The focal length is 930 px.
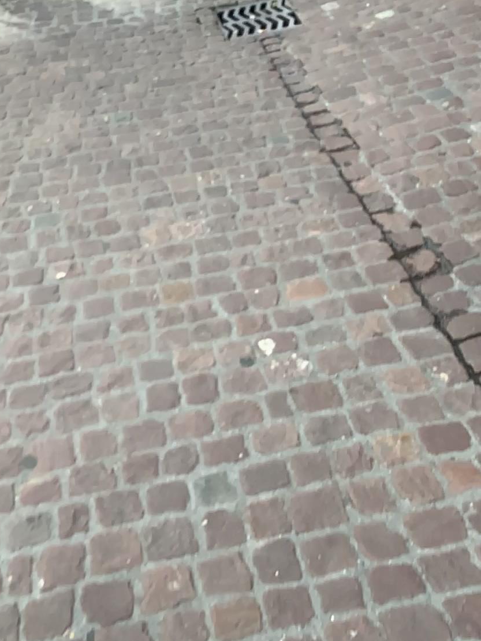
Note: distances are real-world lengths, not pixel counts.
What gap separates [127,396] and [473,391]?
0.80m

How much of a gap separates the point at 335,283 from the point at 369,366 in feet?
1.17

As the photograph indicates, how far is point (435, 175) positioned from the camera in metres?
2.90

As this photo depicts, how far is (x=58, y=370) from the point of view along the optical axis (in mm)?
2320

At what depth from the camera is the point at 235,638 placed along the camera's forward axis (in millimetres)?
1666

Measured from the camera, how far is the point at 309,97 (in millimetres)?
3522

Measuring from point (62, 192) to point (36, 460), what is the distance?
1.26m

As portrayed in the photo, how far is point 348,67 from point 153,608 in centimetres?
257

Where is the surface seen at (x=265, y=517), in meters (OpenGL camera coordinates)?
(0.05, -0.39, -1.88)

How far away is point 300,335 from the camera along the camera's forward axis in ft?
7.67

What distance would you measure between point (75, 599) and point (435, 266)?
1.30 m

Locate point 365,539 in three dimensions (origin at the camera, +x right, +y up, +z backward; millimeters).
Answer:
(239, -416, -1817)

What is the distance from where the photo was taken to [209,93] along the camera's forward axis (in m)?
3.67

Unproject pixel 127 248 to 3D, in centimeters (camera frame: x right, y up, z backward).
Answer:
(-34, 21, -275)

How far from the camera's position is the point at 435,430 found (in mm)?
2029

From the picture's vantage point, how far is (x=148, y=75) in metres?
3.88

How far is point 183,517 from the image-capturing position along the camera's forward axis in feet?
6.24

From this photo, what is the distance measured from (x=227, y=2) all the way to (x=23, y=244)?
230 cm
